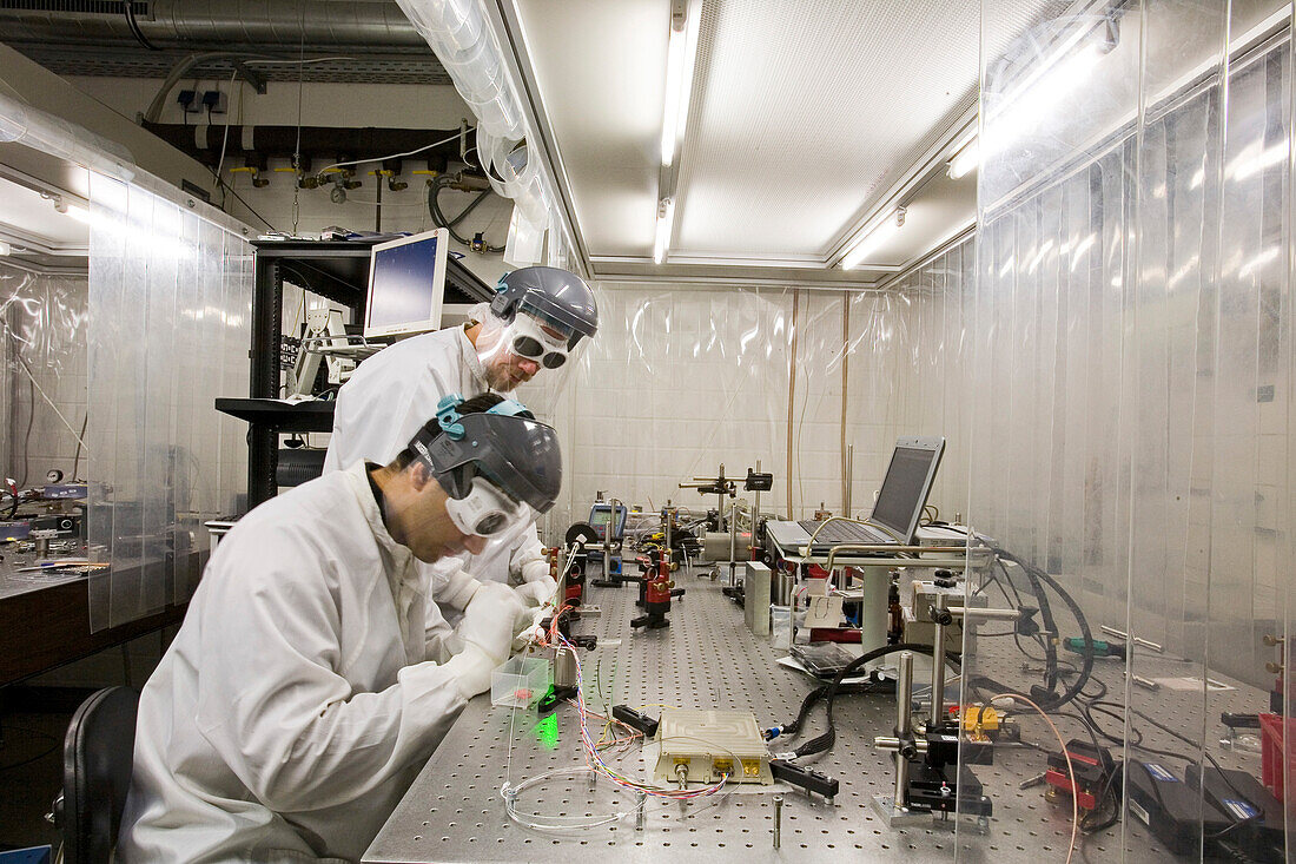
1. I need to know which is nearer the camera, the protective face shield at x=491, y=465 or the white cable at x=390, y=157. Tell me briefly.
The protective face shield, by the look of it.
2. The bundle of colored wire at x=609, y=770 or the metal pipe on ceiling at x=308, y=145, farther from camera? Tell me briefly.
Farther: the metal pipe on ceiling
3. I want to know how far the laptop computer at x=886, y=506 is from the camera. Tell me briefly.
Maybe 1.77 m.
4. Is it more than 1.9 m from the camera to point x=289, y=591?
No
